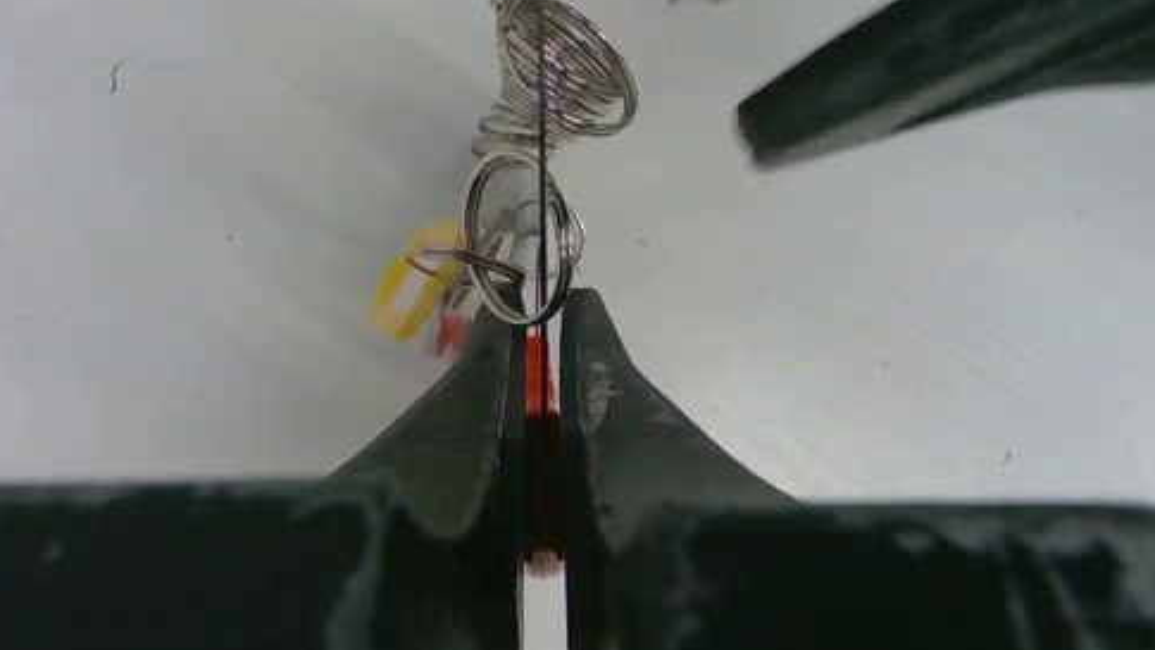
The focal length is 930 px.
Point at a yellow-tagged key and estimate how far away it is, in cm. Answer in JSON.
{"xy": [417, 279], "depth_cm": 24.3}
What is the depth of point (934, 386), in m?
0.26
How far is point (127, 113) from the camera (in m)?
0.25
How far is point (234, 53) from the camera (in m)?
0.26
